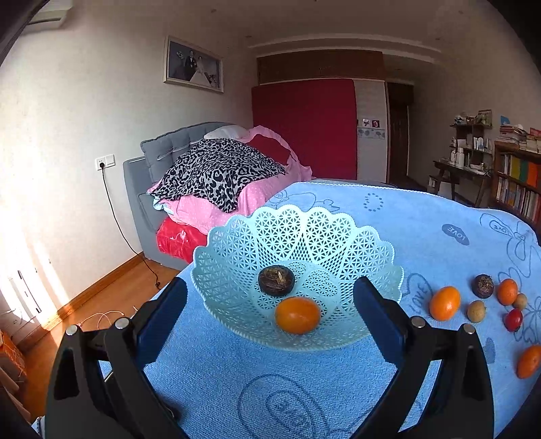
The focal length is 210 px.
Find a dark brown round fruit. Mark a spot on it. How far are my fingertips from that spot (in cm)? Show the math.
Where the fingertips would meet: at (268, 275), depth ≈ 13.1 cm
Dark brown round fruit: at (275, 279), depth ≈ 21.1 cm
Ahead = object depth − fingertip depth = 21.1 − 13.1 = 8.0 cm
Right of the fingertips ≈ 0.7 cm
Down from the fingertips ≈ 2.6 cm
Distance = √(ahead² + right² + down²) = √(8.0² + 0.7² + 2.6²) = 8.4 cm
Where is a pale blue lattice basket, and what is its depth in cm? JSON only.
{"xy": [327, 252], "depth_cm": 27.0}
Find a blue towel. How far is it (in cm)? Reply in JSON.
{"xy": [232, 387], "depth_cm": 12.3}
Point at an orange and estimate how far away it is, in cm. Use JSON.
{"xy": [297, 316], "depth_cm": 16.2}
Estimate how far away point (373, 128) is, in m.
3.069
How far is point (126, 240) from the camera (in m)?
1.445
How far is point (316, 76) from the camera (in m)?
2.953
